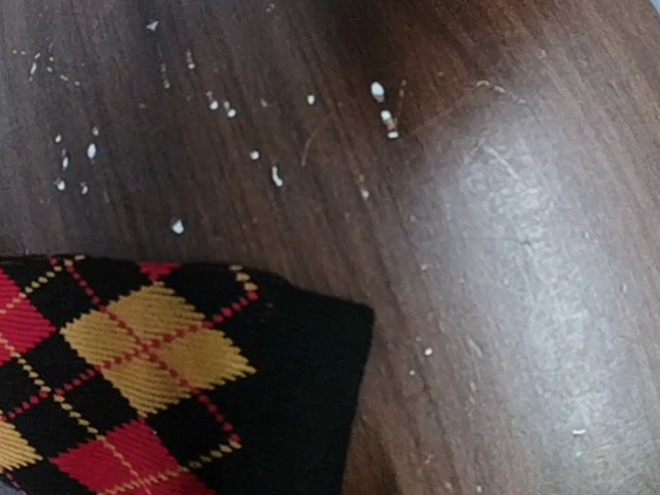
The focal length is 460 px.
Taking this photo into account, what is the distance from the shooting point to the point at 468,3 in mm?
121

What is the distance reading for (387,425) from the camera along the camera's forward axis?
11.0cm

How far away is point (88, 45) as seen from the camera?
0.439 ft

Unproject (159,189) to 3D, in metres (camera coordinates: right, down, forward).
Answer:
(-0.048, -0.017, 0.124)

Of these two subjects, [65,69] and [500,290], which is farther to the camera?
[65,69]

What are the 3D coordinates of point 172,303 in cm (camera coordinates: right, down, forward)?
(-4.1, 1.4, 11.4)

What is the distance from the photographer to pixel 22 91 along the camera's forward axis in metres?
0.136

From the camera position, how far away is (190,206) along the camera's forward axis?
0.401 ft

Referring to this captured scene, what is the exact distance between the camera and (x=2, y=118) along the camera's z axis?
0.445 feet

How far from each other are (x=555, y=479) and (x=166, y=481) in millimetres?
105

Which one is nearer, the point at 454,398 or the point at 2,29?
the point at 454,398

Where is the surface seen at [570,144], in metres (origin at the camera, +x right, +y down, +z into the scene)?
(0.065, -0.029, 0.113)

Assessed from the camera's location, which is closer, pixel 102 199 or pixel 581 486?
pixel 581 486

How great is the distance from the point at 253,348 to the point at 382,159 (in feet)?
0.191

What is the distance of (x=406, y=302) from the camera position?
0.113m

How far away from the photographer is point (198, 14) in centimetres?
13.0

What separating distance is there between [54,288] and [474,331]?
11.8 centimetres

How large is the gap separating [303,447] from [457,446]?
0.130 feet

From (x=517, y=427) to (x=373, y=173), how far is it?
0.248 ft

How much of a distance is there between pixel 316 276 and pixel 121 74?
0.090 m

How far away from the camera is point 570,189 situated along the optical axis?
112 mm
